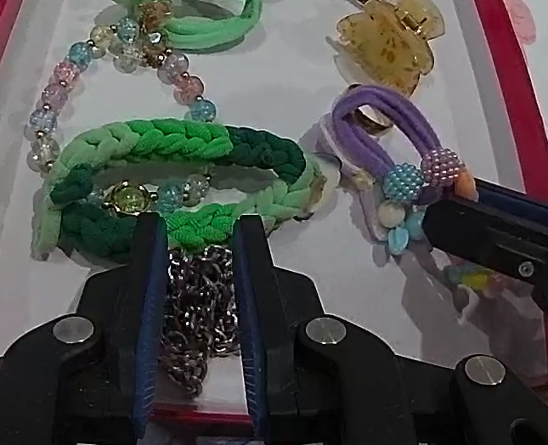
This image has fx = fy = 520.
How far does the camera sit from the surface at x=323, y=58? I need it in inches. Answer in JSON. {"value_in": 7.9}
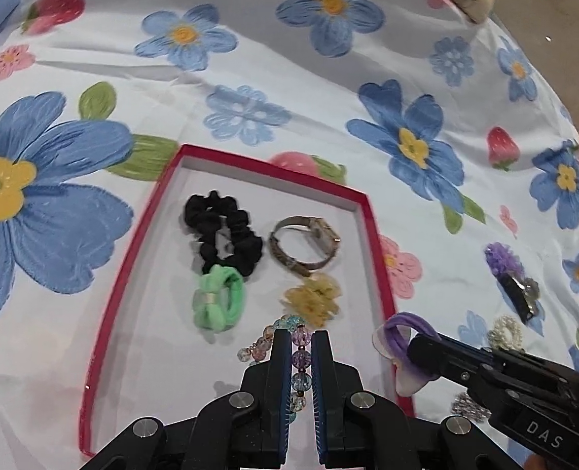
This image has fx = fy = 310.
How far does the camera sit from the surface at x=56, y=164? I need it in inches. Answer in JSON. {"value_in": 8.9}
